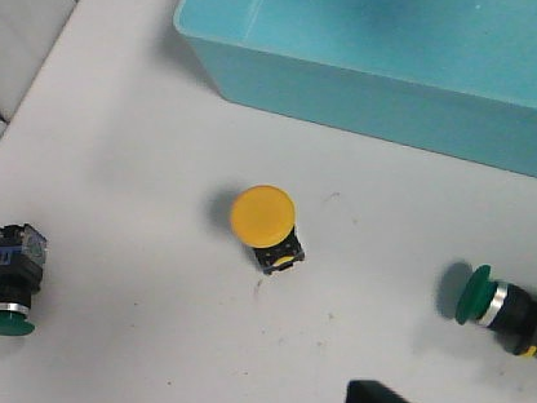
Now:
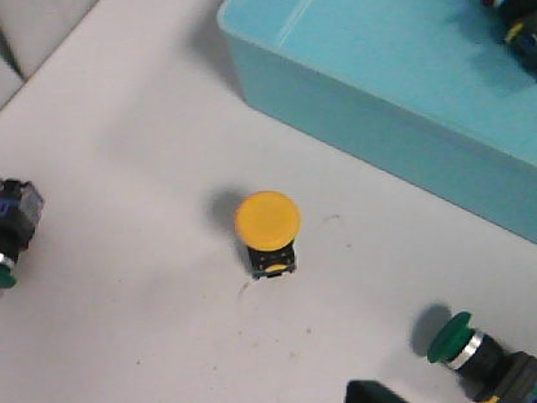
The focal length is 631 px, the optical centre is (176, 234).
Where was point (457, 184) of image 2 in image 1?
[450, 137]
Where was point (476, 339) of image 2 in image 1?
[501, 291]
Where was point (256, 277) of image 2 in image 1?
[267, 272]
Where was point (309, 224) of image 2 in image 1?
[306, 210]
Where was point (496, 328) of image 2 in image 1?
[521, 275]
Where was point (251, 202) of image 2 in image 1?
[242, 201]
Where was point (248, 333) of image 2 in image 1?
[272, 330]
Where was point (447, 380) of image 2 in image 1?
[482, 338]
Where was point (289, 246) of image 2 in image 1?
[291, 236]
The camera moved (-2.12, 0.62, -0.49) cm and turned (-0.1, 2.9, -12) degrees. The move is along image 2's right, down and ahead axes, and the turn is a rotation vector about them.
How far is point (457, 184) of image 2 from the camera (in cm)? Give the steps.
Same point in image 1: (450, 137)
Lens distortion: small
Corrected for the turn = (450, 137) rotated by (0.1, -2.9, 12) degrees = (427, 193)
Shift in x = 427 - 457 = -30 px
Pixels from centre = 427 - 176 = 251 px
Depth = (focal length * move right - pixels from centre * move ahead) / shift = (631 * (-2.12) - 251 * (-0.49)) / (-30) = (-1337.72 - (-122.99)) / (-30) = -1214.73 / (-30) = 40.5 cm
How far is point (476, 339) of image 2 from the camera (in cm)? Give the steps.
Same point in image 1: (501, 291)
Lens distortion: small
Corrected for the turn = (501, 291) rotated by (0.1, -2.9, 12) degrees = (444, 350)
Shift in x = 444 - 476 = -32 px
Pixels from centre = 444 - 176 = 268 px
Depth = (focal length * move right - pixels from centre * move ahead) / shift = (631 * (-2.12) - 268 * (-0.49)) / (-32) = (-1337.72 - (-131.32)) / (-32) = -1206.4 / (-32) = 37.7 cm
